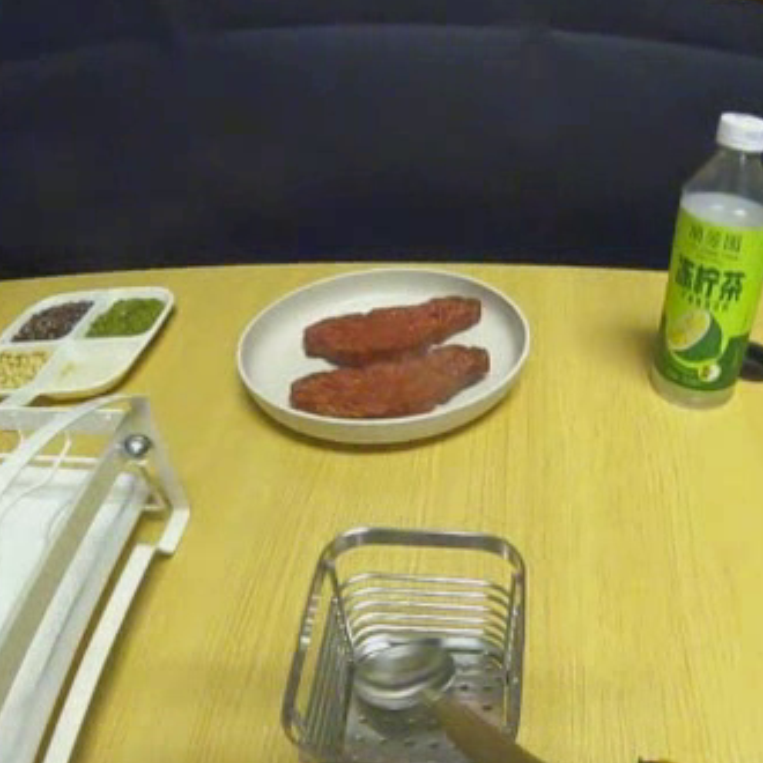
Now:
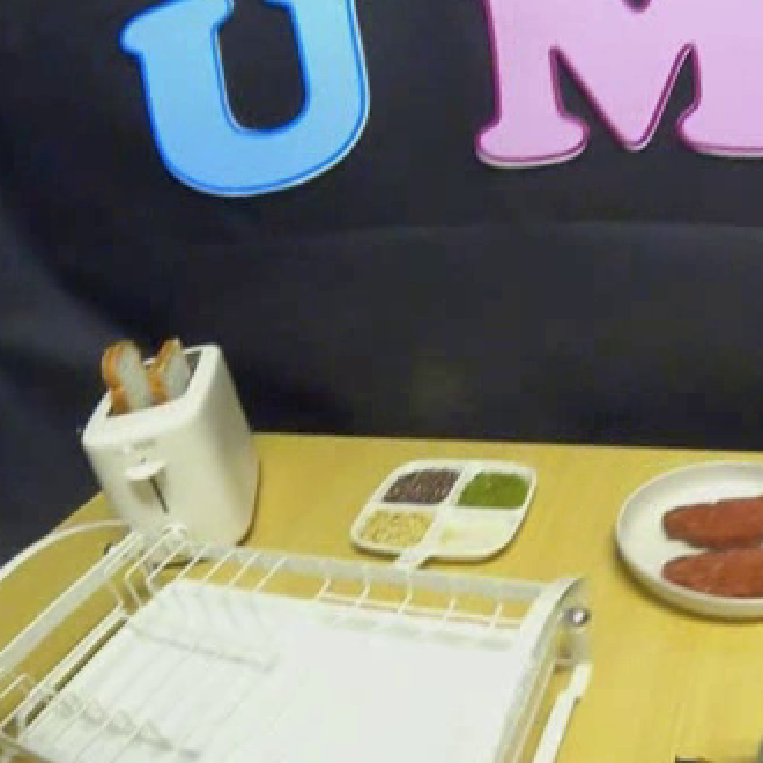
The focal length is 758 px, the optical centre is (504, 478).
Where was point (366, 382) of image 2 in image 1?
[26, 223]
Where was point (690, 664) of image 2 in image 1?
[306, 507]
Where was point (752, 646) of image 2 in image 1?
[385, 481]
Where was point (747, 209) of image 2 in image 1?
[435, 11]
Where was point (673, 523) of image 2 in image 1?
[314, 339]
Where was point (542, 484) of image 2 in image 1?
[178, 307]
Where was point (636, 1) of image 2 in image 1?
out of view
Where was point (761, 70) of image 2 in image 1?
out of view
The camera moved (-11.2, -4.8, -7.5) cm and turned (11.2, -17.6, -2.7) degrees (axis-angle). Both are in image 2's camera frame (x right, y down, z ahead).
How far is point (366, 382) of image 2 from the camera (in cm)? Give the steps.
Same point in image 1: (26, 223)
Lens distortion: too large to triangulate
Depth ~ 88.3 cm
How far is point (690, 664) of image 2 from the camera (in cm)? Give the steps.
Same point in image 1: (306, 507)
Lens distortion: too large to triangulate
Depth ~ 49.3 cm
